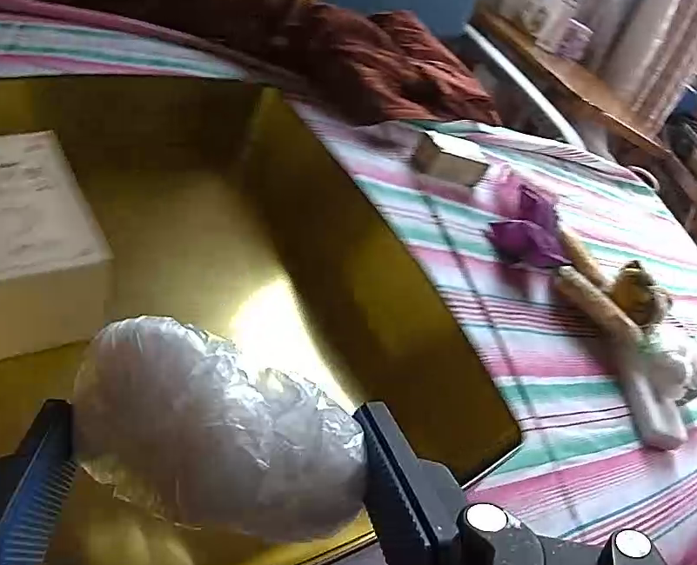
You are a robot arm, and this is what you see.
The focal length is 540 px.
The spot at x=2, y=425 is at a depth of seventeen centimetres.
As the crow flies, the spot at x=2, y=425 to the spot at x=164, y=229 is fourteen centimetres.
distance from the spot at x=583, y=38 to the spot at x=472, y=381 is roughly one hundred sixty-four centimetres
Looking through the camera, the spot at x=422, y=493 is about nine centimetres away.
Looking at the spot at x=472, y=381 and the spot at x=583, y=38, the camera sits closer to the spot at x=472, y=381.
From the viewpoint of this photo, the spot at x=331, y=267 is thirty-two centimetres away.
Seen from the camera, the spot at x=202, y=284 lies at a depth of twenty-seven centimetres.
